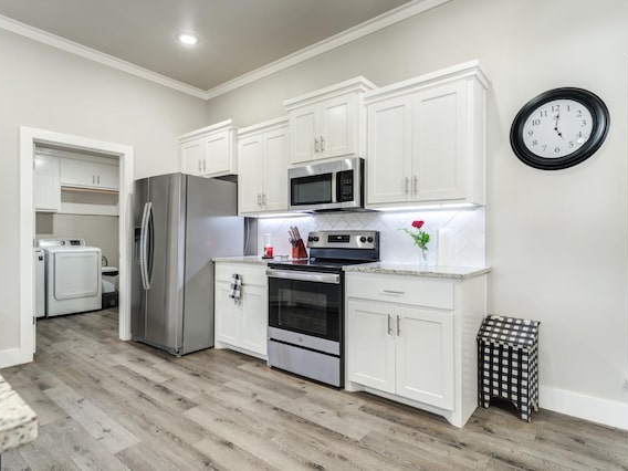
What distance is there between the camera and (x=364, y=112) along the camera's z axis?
9.77 feet

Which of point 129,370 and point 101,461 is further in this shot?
point 129,370

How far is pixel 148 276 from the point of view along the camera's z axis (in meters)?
3.72

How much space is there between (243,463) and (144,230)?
2.57 meters

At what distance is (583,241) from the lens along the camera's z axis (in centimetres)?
241

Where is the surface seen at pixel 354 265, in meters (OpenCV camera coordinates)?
(0.29, 0.22, 2.76)

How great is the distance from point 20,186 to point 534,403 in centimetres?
437

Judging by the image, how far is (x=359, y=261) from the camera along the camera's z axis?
3207 millimetres

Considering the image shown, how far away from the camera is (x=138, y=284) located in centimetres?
386

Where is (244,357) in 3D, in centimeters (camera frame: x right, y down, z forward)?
(-64, 113, 351)

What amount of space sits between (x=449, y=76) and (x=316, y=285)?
5.65ft

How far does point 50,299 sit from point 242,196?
133 inches

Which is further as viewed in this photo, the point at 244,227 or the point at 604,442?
the point at 244,227

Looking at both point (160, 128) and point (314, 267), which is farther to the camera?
point (160, 128)

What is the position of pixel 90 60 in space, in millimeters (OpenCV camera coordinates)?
(-2278, -1781, 3814)

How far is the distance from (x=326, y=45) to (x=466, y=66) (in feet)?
5.34

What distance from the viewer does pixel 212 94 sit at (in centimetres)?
483

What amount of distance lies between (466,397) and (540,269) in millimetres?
975

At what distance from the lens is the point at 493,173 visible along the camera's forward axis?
272 centimetres

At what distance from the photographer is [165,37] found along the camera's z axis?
3530 millimetres

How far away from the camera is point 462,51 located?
287 cm

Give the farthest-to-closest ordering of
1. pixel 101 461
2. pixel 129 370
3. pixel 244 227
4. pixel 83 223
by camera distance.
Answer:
1. pixel 83 223
2. pixel 244 227
3. pixel 129 370
4. pixel 101 461

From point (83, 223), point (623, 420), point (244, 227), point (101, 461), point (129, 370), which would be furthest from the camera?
point (83, 223)
